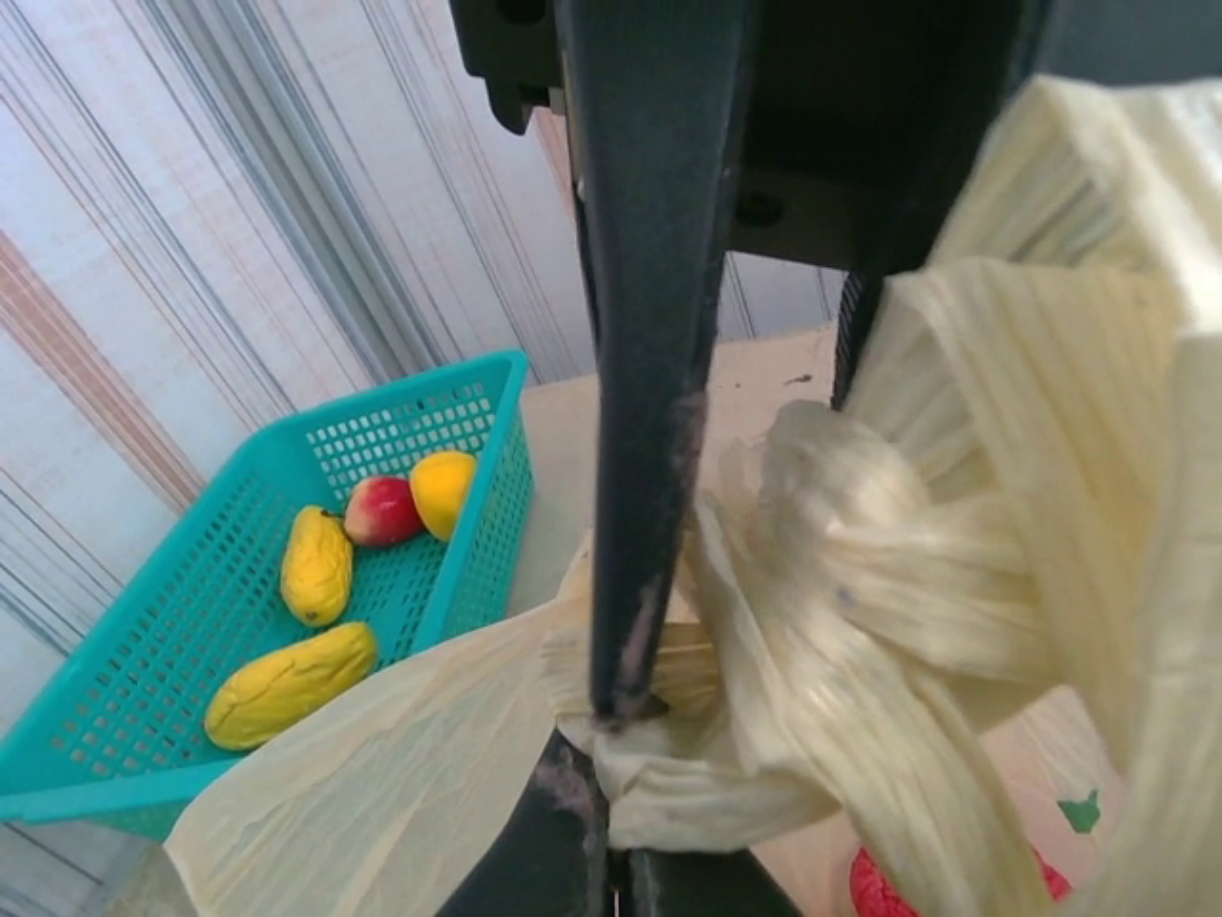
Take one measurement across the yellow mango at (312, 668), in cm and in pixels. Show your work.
Physical span ≈ 12.4 cm
Opposite edges: (206, 733), (371, 632)
Span in pixels = √((371 − 206)² + (733 − 632)²) = 193 px
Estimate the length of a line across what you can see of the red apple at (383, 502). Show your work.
Physical span ≈ 5.4 cm
Opposite edges: (383, 476), (383, 545)
Span in pixels = 545 − 476 = 69 px
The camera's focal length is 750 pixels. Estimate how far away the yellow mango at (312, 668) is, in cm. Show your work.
Distance from the camera = focal length × physical span ÷ span in pixels = 750 × 12.4 ÷ 193 = 48.2 cm
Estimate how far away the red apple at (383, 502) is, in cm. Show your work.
Distance from the camera = focal length × physical span ÷ span in pixels = 750 × 5.4 ÷ 69 = 58.7 cm
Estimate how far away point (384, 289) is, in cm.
77.5
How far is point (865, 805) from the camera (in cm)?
7.2
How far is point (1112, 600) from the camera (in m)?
0.06
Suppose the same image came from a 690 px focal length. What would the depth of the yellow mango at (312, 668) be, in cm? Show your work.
Distance from the camera = focal length × physical span ÷ span in pixels = 690 × 12.4 ÷ 193 = 44.3 cm
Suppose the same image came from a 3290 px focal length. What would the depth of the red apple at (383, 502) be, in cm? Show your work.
Distance from the camera = focal length × physical span ÷ span in pixels = 3290 × 5.4 ÷ 69 = 257.5 cm
